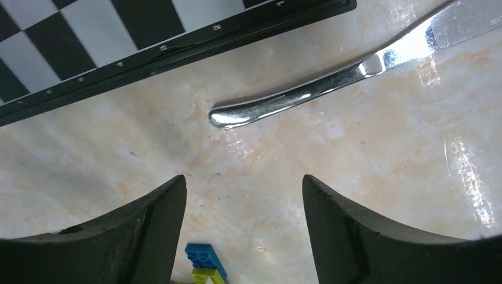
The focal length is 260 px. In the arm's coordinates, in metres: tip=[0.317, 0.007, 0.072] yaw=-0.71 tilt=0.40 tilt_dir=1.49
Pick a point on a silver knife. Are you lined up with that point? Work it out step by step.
Silver knife: pixel (466, 18)
Where the gripper would land: (262, 134)
Error right in the image ≈ 0.103 m
Error up in the image ≈ 0.084 m
Image right, in the arm's axes = (cos(yaw), sin(yaw)) = (cos(-0.71), sin(-0.71)) = (0.758, -0.652)
Image up, in the arm's axes = (-sin(yaw), cos(yaw)) = (0.652, 0.758)
Move = error right × image right + error up × image up = 0.103 × (0.758, -0.652) + 0.084 × (0.652, 0.758) = (0.133, -0.003) m
Target = tip + move = (0.317, 0.007) + (0.133, -0.003) = (0.450, 0.004) m
Distance to move = √(0.133² + (-0.003)²) = 0.133 m
Lined up (within 0.02 m)? 0.133 ≥ 0.02, so no
